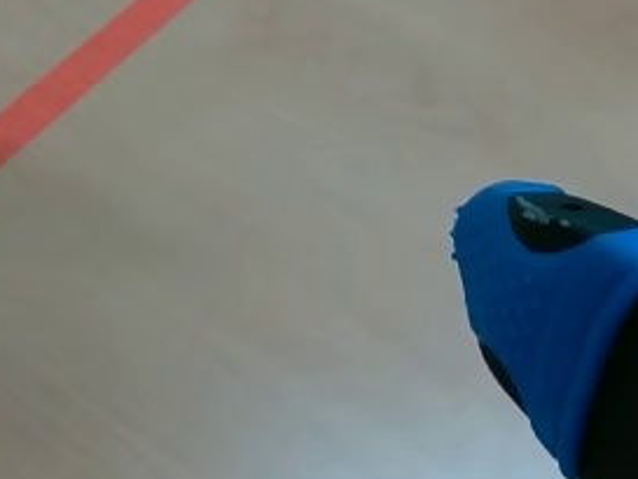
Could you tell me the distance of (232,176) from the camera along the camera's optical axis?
1.203 ft

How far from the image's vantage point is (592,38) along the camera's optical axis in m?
0.46

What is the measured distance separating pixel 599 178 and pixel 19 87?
0.808 ft

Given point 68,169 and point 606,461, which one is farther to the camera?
point 68,169

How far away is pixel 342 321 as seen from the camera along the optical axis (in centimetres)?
33.8

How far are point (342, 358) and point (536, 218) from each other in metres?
0.23

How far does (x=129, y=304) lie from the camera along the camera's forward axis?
32.4 cm

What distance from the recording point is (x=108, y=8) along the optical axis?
0.41 m

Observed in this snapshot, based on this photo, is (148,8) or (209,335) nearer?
(209,335)

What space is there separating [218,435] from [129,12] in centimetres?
20.8

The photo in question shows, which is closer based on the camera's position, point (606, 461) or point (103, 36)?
point (606, 461)

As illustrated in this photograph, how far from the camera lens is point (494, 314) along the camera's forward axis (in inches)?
4.32

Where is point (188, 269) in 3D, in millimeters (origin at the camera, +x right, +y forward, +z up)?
(-49, 337, -11)

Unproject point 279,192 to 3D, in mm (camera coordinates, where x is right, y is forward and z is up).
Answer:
(-16, 366, 19)

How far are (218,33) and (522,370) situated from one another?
332 mm

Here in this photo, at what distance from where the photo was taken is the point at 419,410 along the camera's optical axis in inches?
12.75

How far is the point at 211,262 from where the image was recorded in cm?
34.1

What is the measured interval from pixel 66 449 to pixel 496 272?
0.22 m

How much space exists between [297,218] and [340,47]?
0.10 metres

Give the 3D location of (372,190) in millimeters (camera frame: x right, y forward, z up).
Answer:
(20, 376, 20)

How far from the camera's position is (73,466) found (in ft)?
0.94

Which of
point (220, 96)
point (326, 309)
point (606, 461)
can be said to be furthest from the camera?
point (220, 96)

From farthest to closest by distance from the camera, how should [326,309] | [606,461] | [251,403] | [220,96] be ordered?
[220,96]
[326,309]
[251,403]
[606,461]
